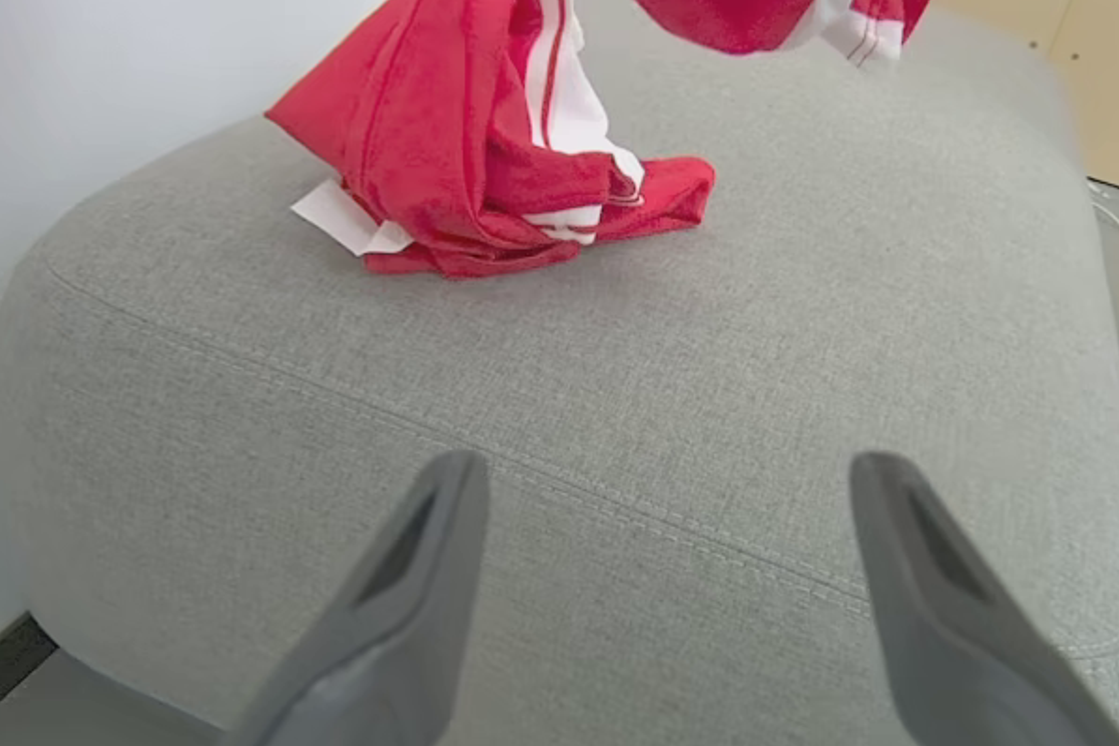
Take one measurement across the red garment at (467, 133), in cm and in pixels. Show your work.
Real span ~ 12.6 cm
Opposite edges: (362, 23), (578, 250)
Span in the image = sqrt((578 - 362)**2 + (250 - 23)**2) = 313 px
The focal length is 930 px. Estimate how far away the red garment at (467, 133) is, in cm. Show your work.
Distance from the camera = focal length * real span / span in the image = 930 * 12.6 / 313 = 37.4 cm
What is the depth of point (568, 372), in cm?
37.2
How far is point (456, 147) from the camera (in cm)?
35.1
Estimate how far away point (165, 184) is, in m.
0.424
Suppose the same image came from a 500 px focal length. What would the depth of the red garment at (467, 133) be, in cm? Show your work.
Distance from the camera = focal length * real span / span in the image = 500 * 12.6 / 313 = 20.1 cm
